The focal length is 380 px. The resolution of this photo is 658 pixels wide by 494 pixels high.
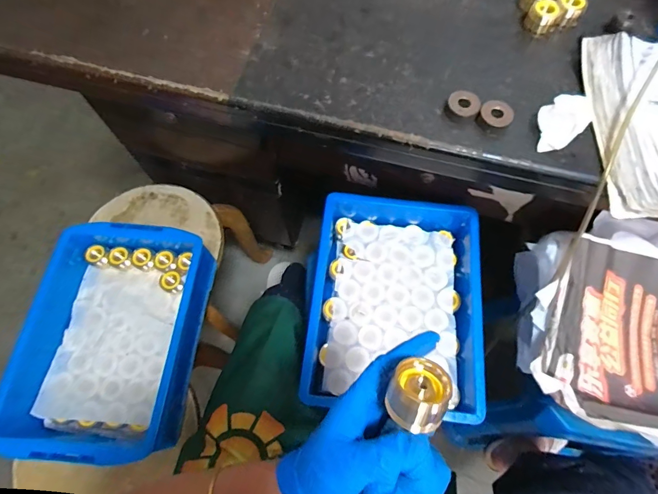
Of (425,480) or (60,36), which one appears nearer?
(425,480)

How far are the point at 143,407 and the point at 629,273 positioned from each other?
77.3 centimetres

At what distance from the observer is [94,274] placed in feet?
2.267

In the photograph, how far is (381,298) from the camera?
25.13 inches

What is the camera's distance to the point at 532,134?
0.450 m

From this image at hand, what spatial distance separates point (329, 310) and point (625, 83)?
518 mm

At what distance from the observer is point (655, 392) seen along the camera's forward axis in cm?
50.8

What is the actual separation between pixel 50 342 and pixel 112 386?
118mm

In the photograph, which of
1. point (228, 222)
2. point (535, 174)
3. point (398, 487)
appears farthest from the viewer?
point (228, 222)

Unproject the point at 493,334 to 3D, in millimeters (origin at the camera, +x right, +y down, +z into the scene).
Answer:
(396, 209, 881)

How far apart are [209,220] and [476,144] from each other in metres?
0.532

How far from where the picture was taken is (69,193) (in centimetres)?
126.9

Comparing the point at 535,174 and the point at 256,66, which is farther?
the point at 256,66

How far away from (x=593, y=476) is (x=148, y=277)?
2.447ft

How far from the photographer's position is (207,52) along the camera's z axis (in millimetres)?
506

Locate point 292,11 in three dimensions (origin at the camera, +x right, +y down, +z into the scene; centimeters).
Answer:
(-5.2, -33.9, 54.2)

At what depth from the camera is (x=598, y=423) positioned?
0.490 meters

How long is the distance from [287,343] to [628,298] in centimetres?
52.3

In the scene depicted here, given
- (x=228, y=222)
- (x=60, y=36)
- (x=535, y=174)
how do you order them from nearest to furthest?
1. (x=535, y=174)
2. (x=60, y=36)
3. (x=228, y=222)

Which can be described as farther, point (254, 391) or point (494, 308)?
point (494, 308)

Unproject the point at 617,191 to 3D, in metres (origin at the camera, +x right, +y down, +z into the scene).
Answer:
(0.333, -0.064, 0.416)

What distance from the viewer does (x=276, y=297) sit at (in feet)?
2.180

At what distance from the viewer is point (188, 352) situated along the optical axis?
0.641 metres
